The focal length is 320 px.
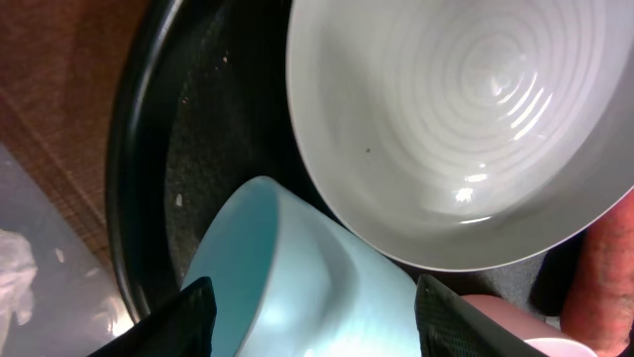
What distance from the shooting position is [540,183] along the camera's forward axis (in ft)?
0.564

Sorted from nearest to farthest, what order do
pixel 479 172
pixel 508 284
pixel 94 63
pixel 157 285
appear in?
pixel 94 63
pixel 157 285
pixel 479 172
pixel 508 284

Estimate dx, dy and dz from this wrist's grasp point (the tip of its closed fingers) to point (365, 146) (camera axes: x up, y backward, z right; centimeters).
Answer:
(4.9, -5.2, 2.3)

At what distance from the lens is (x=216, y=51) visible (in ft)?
0.403

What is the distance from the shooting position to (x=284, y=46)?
0.128m

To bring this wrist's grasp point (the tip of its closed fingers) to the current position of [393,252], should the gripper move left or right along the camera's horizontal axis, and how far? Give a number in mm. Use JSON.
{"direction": "right", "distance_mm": 36}

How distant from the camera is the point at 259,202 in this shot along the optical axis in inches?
4.99

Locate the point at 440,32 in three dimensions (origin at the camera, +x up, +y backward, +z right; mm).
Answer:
(62, -135, 52)

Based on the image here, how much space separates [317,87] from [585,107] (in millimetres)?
138

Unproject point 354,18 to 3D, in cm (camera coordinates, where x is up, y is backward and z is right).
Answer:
(6.3, -12.6, 1.4)

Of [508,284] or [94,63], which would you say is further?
[508,284]

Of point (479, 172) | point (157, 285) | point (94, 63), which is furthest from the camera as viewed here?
point (479, 172)

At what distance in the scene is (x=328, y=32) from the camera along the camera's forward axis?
124mm

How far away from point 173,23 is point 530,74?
15.3 centimetres

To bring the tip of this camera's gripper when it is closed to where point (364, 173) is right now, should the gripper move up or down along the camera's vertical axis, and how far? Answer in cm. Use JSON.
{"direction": "up", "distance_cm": 3.7}

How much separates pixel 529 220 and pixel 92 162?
21.2 cm

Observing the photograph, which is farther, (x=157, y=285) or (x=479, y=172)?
(x=479, y=172)

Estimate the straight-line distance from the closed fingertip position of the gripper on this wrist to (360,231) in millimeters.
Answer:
50

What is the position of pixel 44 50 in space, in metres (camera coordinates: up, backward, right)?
(0.047, -0.117, -0.100)

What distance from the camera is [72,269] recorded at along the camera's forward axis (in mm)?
145

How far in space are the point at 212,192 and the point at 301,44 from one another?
0.074 m

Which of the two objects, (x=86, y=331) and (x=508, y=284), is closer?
(x=86, y=331)

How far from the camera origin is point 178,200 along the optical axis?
141 millimetres

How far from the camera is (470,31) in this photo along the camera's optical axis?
137mm

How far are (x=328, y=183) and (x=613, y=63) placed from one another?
0.151 metres

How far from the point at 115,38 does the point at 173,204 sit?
69 millimetres

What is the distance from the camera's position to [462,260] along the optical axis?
0.162 m
